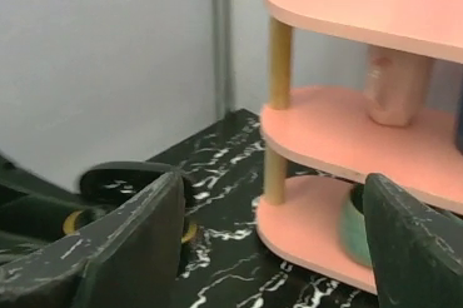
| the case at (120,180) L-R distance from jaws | Left 6.7 cm. |
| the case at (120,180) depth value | 21.7 cm. |
